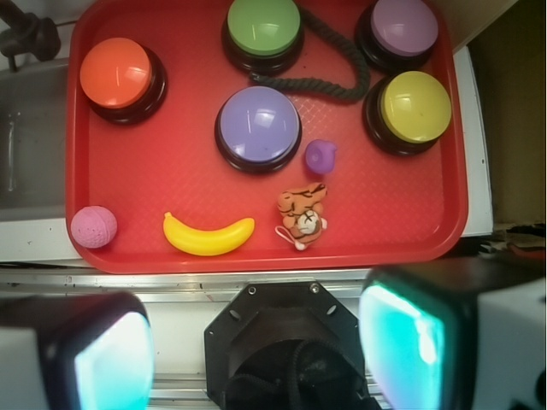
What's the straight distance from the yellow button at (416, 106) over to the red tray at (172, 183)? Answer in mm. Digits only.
263
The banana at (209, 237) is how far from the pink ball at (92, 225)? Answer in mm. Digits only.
113
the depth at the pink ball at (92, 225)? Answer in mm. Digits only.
266
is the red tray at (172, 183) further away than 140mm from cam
yep
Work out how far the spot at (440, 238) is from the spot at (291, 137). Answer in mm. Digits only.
195
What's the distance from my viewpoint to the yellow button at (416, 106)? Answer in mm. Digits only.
275
